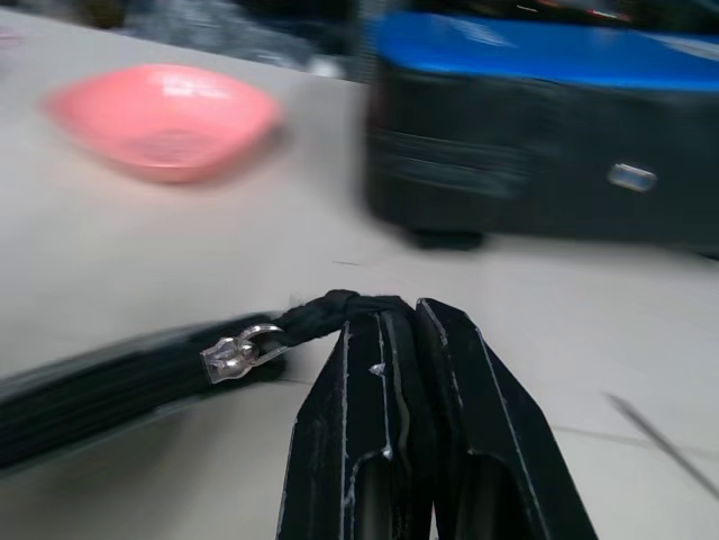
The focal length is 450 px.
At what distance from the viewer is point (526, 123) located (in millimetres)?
246

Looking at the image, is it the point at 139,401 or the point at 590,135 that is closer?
the point at 139,401

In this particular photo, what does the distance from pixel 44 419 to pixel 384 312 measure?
0.310ft

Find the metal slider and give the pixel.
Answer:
[236,357]

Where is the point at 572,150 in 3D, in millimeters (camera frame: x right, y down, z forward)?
(127, -70, 256)

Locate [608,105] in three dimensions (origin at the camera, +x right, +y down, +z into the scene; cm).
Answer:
(14.0, -9.1, 24.0)

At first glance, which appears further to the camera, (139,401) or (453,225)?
(453,225)

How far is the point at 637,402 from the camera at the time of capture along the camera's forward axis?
0.254 metres

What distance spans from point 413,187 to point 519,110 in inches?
2.83

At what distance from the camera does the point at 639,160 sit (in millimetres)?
259

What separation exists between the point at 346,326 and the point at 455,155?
0.201m

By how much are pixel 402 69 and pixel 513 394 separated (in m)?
0.214

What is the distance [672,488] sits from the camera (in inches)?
8.68

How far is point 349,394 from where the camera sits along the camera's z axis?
0.064m

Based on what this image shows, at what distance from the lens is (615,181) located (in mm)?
268

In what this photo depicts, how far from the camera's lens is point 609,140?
0.252m

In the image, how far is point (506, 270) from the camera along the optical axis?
322 millimetres

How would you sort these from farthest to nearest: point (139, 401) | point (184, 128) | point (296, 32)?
1. point (296, 32)
2. point (184, 128)
3. point (139, 401)
